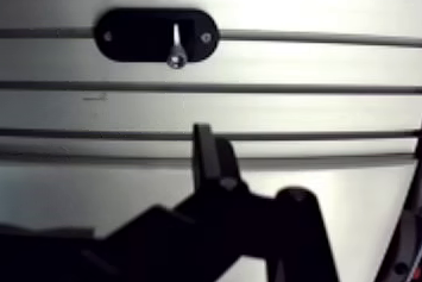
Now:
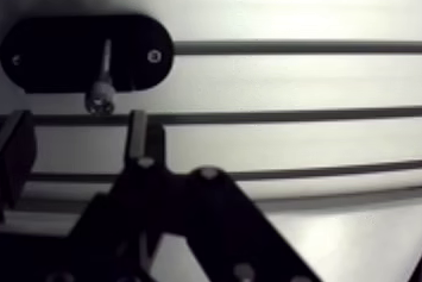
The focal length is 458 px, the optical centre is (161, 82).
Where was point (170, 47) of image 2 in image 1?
[217, 33]
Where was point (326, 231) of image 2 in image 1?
[323, 187]
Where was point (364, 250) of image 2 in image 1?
[353, 207]
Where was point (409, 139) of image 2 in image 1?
[383, 113]
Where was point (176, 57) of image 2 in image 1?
[220, 40]
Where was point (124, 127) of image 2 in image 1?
[177, 94]
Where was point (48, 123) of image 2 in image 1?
[119, 90]
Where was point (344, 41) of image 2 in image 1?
[333, 35]
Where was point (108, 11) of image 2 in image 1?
[175, 6]
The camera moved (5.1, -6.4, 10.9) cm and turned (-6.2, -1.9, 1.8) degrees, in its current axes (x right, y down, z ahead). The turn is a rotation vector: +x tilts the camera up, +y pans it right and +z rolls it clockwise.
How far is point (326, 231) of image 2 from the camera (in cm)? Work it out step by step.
In image 1: (323, 187)
Lens distortion: too large to triangulate
Depth by eye ≈ 32.7 cm
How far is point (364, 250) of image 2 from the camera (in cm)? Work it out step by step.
In image 1: (353, 207)
Lens distortion: too large to triangulate
Depth by eye ≈ 33.9 cm
